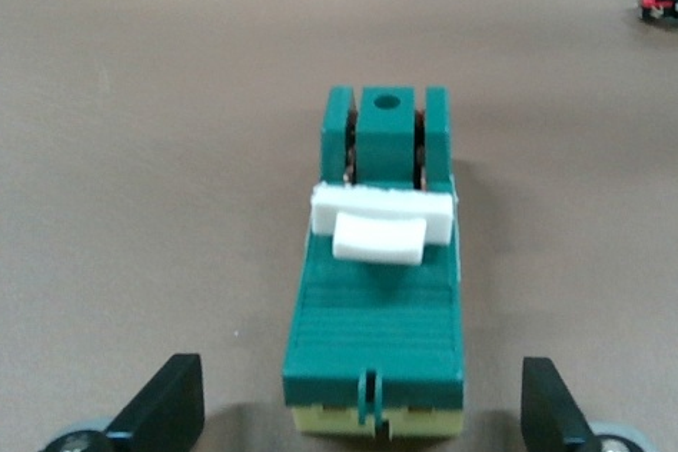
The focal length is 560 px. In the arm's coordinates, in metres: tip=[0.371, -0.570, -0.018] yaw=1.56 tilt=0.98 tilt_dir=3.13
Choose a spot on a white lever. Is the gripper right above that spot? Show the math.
White lever: pixel (382, 225)
Where the gripper would land: (361, 388)
Offset right in the picture ≈ 0.008 m
Offset up in the picture ≈ 0.024 m
Picture right, in the arm's axes = (cos(yaw), sin(yaw)) = (cos(1.56), sin(1.56)) = (0.011, 1.000)
Picture up, in the arm's axes = (-sin(yaw), cos(yaw)) = (-1.000, 0.011)
Move = offset right × picture right + offset up × picture up = 0.008 × (0.011, 1.000) + 0.024 × (-1.000, 0.011) = (-0.024, 0.008) m
Target = tip + move = (0.371, -0.570) + (-0.024, 0.008) = (0.347, -0.562) m
Distance to move = √((-0.024)² + 0.008²) = 0.025 m
Lined up (within 0.02 m)? 0.025 ≥ 0.02, so no
